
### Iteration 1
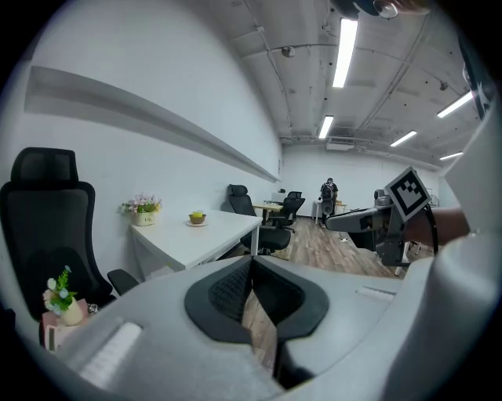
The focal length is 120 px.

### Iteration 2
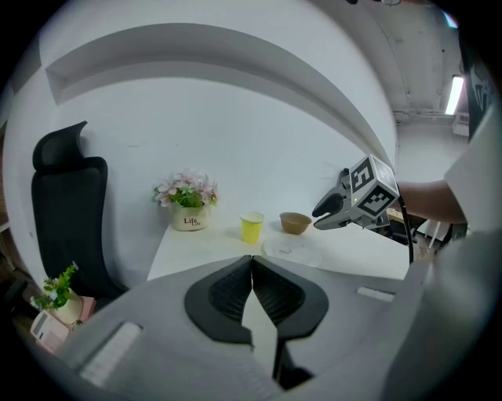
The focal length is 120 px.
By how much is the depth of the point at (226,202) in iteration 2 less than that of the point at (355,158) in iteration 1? 332 centimeters
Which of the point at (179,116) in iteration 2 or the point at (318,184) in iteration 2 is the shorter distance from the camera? The point at (179,116) in iteration 2
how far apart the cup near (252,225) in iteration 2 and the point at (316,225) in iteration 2 16 centimeters
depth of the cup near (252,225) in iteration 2 31 centimeters
